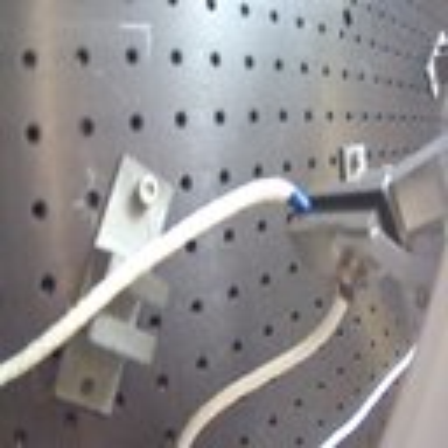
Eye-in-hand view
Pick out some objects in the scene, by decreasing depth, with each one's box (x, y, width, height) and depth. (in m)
1. small metal block: [340, 144, 28, 38]; 0.275 m
2. silver metal bracket: [56, 158, 116, 258]; 0.169 m
3. small metal block: [94, 158, 78, 101]; 0.165 m
4. small metal block: [88, 315, 70, 49]; 0.138 m

